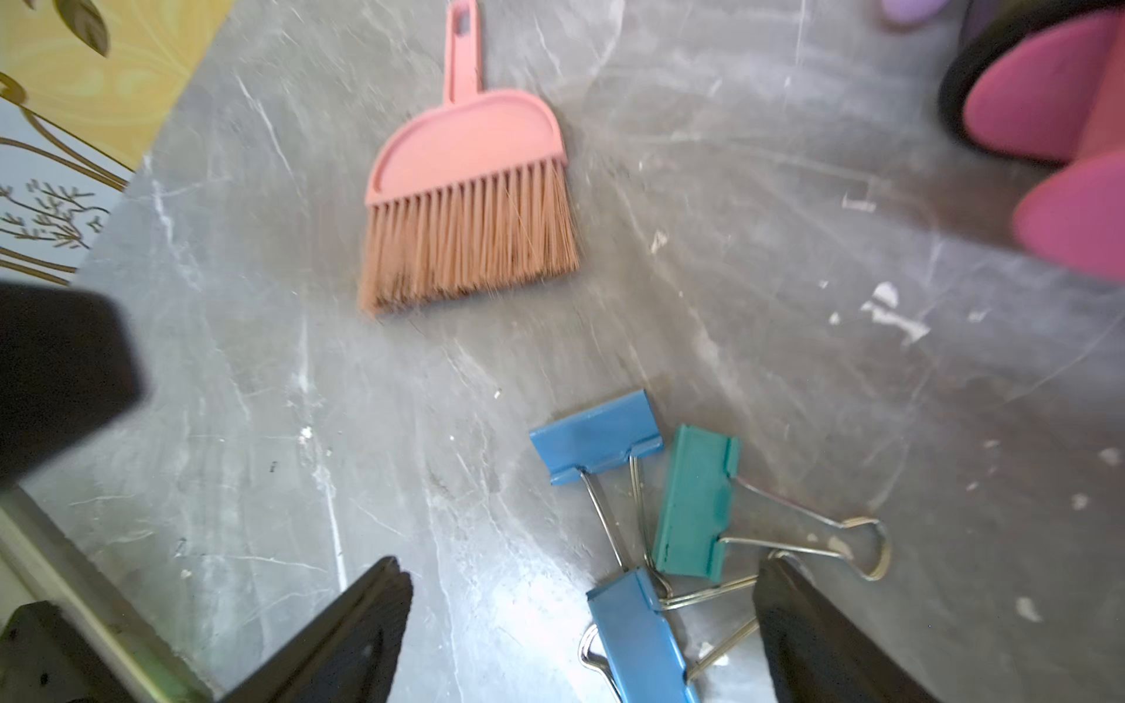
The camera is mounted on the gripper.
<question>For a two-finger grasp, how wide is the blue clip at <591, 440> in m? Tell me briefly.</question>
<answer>The blue clip at <591, 440> is approximately 0.026 meters in width.</answer>
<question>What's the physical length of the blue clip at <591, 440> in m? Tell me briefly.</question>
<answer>Lengthwise, the blue clip at <591, 440> comes in at around 0.050 meters.</answer>
